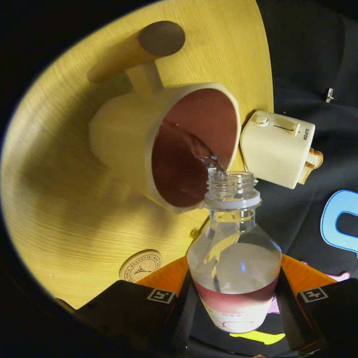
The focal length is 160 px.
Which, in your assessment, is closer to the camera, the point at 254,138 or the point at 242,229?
the point at 242,229

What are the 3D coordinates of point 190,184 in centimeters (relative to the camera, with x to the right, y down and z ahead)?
(0.8, 0.4, 11.5)

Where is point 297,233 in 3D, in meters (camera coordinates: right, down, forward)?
(0.420, 0.236, 0.451)

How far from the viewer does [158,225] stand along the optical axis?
0.818 feet

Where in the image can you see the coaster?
[141,265]

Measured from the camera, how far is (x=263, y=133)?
0.297 meters

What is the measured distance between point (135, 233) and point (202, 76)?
279 mm

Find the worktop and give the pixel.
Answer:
[60,209]

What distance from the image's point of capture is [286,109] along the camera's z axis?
700 mm

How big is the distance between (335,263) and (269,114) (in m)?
0.650

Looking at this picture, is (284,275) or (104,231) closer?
(284,275)

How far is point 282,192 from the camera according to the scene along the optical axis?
0.546 meters

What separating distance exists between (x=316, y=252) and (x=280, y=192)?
1.059 ft

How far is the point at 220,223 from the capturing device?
89 mm

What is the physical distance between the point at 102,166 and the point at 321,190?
2.304 feet

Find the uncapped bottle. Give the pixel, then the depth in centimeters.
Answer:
(234, 263), 7.6 centimeters

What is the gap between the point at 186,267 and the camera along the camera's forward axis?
0.113 meters

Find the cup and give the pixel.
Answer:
[164, 144]

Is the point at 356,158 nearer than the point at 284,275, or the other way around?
the point at 284,275

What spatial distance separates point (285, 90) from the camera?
667 millimetres

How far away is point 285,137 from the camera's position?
26.7cm
